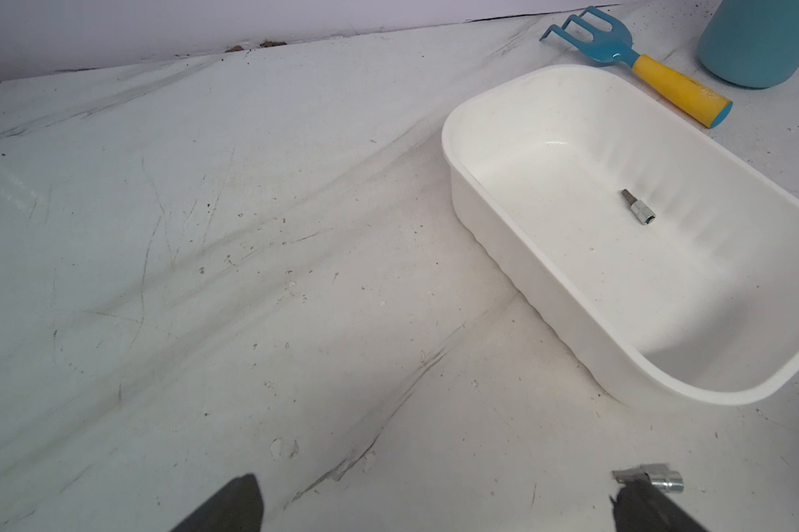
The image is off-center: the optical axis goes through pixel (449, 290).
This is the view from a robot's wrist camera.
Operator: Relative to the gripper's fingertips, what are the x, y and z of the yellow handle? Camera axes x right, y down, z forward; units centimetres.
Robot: (24.3, -22.7, 26.6)
